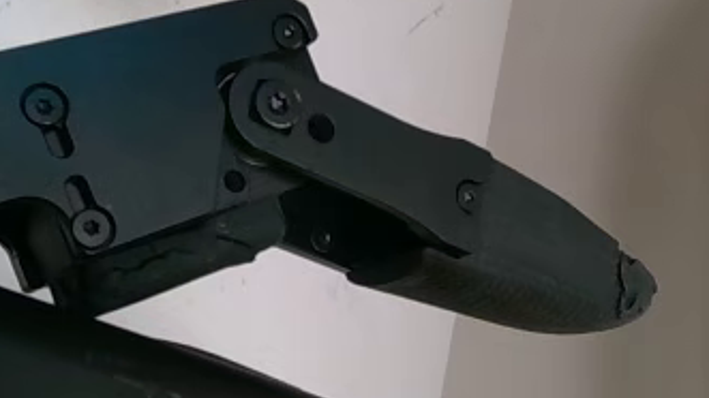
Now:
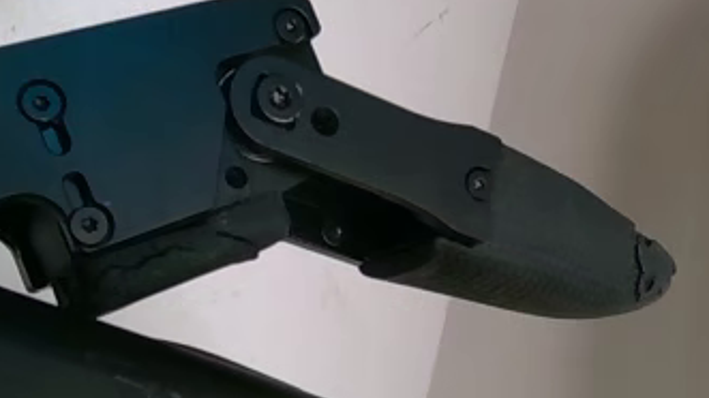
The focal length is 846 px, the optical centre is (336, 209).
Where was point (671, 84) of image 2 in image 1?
[669, 79]
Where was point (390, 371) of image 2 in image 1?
[402, 369]
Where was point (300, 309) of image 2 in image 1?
[309, 301]
